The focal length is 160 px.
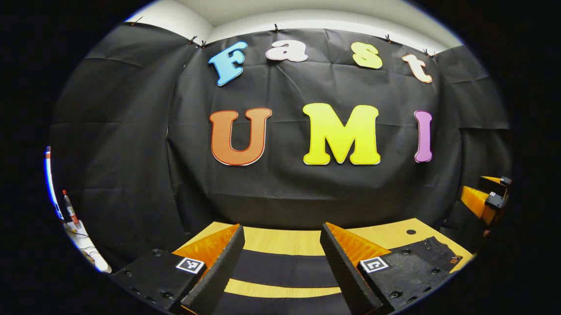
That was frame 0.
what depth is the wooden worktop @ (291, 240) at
48.9 cm.
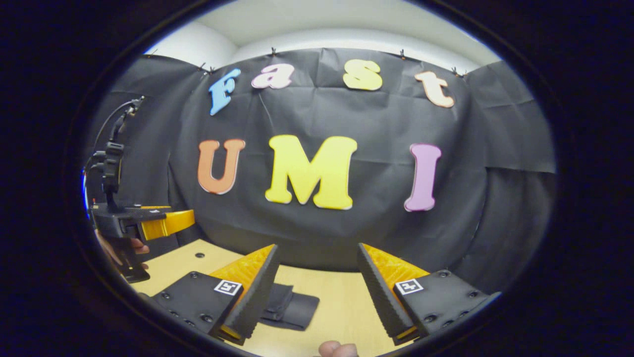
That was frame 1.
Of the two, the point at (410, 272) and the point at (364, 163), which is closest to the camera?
The point at (410, 272).
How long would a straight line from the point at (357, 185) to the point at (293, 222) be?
28.7 cm.
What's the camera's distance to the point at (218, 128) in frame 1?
63.8 cm.
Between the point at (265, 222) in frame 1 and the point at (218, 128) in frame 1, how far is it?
57.5 cm.
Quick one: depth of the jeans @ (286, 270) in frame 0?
31.0 cm.
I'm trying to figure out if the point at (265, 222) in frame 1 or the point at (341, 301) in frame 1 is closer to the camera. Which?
The point at (341, 301) in frame 1.
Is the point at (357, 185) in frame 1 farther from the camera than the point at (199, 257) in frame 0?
Yes.
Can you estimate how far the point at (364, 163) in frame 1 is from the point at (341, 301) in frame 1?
57.8 cm.
